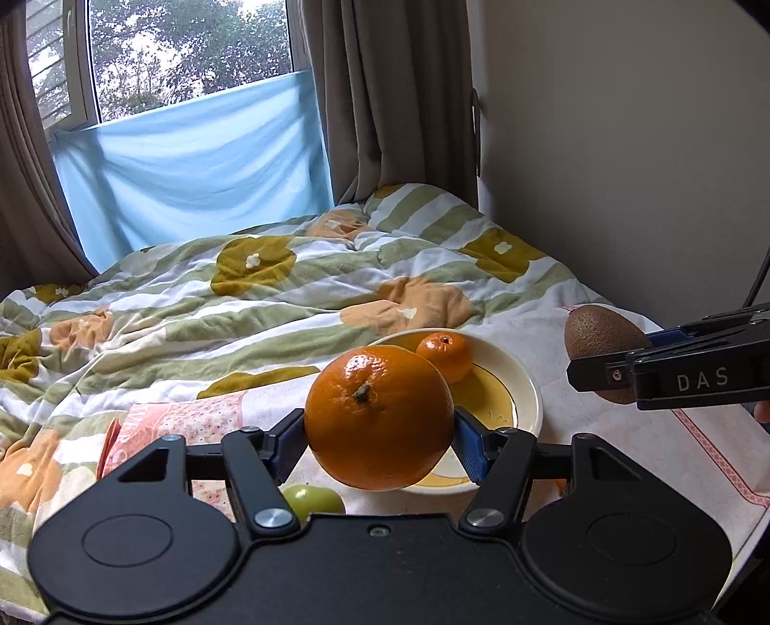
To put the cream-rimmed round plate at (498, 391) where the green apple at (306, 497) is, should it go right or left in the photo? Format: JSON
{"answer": "left"}

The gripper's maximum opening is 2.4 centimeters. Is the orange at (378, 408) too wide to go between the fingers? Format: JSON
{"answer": true}

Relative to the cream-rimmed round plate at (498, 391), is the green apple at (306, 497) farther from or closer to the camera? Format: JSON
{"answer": "closer"}

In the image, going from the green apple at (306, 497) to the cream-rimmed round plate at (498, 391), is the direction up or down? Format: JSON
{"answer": "up"}

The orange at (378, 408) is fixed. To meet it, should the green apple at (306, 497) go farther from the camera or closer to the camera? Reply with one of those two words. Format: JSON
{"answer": "closer"}

